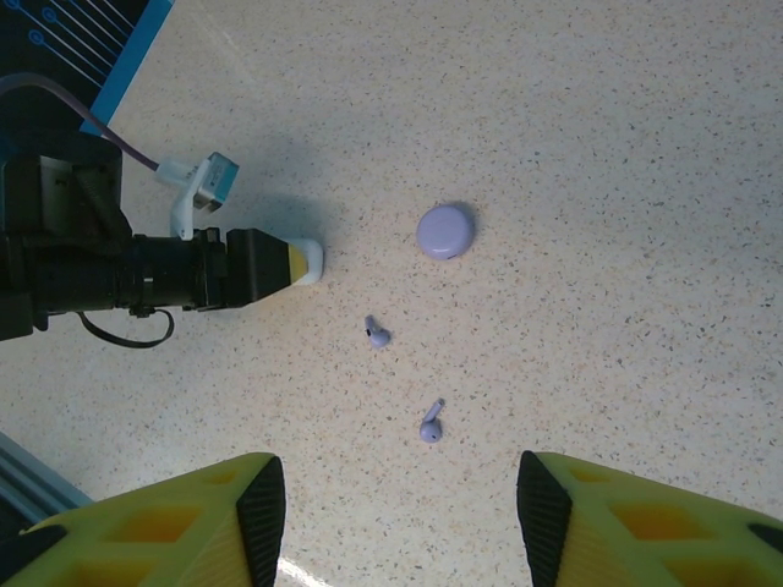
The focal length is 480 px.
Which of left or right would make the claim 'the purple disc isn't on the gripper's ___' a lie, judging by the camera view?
right
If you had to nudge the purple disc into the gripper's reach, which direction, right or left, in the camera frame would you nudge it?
left
